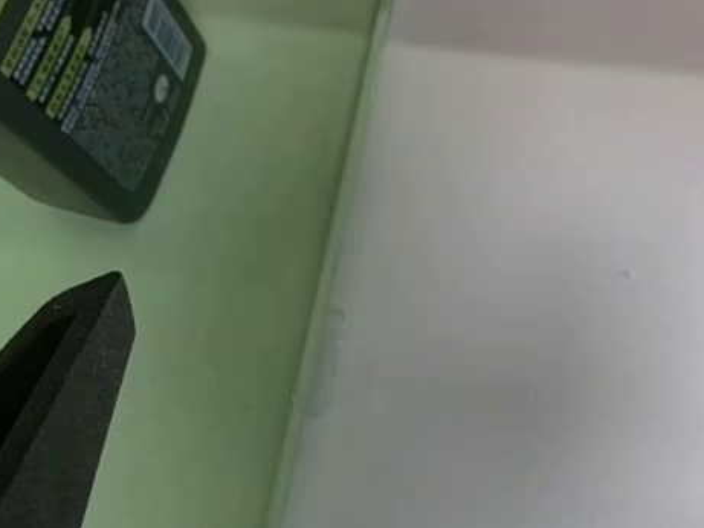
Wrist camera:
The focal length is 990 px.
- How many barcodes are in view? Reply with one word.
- One
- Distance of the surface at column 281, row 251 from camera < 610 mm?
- Yes.
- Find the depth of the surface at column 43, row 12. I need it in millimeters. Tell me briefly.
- The depth is 228 mm.
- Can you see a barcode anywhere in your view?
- Yes, there is a barcode on the dark container's label.
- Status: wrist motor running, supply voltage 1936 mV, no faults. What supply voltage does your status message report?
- The reported supply voltage is 1936 mV.
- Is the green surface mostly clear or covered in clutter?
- The green surface is mostly clear.
